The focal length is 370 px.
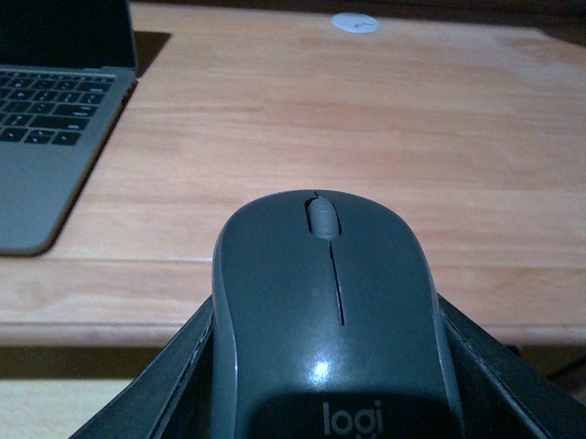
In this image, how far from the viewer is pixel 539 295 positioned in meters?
0.220

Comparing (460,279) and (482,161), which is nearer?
(460,279)

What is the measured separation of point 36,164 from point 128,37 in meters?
0.158

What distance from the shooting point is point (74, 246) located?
0.217m

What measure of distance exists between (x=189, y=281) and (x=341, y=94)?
254 millimetres

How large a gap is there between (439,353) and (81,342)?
0.179 metres

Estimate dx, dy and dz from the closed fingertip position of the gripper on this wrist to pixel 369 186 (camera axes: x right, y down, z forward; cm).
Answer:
(5.0, -5.1, 17.6)

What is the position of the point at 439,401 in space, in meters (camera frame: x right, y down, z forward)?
(0.028, 0.034, 0.070)

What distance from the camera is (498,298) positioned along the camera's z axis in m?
0.216

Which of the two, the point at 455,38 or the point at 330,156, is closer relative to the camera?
the point at 330,156

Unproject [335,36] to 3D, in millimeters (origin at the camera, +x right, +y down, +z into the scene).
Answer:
(55, -245, 473)

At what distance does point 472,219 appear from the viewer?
0.260 m

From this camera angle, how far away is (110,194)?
0.820ft

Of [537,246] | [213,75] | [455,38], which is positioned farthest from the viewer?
[455,38]

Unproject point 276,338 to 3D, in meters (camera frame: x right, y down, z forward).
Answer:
(-0.003, 0.023, 0.073)

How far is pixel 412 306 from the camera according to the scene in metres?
0.081

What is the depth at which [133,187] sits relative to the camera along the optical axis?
0.256 meters

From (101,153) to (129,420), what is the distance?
10.50 inches

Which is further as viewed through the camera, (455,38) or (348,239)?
(455,38)

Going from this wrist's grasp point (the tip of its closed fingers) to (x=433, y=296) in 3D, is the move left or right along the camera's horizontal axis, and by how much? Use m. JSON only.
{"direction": "right", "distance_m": 0.026}

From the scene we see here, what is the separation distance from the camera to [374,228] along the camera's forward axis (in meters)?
0.095

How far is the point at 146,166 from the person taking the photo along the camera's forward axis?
0.273 meters

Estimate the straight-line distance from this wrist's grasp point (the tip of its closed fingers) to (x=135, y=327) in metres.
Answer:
0.129

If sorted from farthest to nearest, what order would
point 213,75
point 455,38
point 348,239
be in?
point 455,38
point 213,75
point 348,239

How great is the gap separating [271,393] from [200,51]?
0.430 meters

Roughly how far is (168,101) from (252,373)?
0.324 metres

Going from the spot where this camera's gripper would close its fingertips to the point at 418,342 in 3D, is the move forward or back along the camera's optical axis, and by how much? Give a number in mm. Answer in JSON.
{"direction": "back", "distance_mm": 25}
